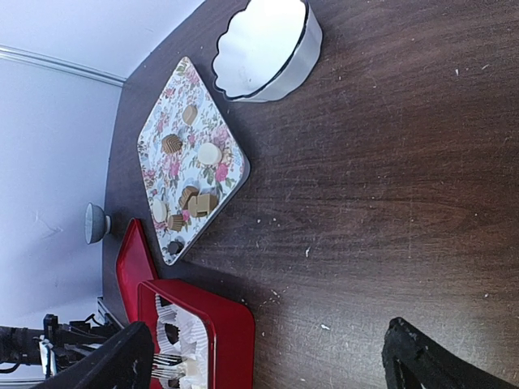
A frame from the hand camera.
The tray @ 166,173 lies to the gripper's left.
Moving straight along its axis, the tool tip reaches the level of the tray @ 166,173 after 34.7 centimetres.
